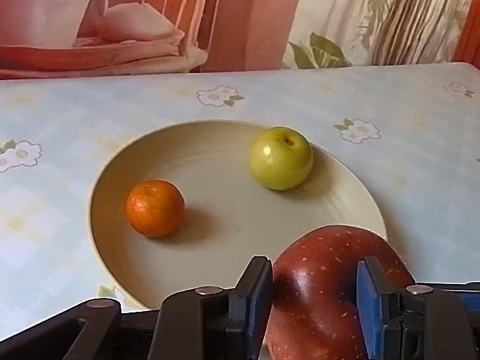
If this photo were flipped top-to-bottom, would the red apple located at (x=316, y=347) appear to the right or left of the orange located at (x=155, y=207)? Answer: Right.
If the orange located at (x=155, y=207) were nudged slightly rightward in the image, would it get farther sideways from the red apple located at (x=316, y=347)? Answer: No.
After a quarter turn clockwise of the image, which of the orange located at (x=155, y=207) or the red apple located at (x=316, y=347) lies closer to the left edge? Answer: The red apple.
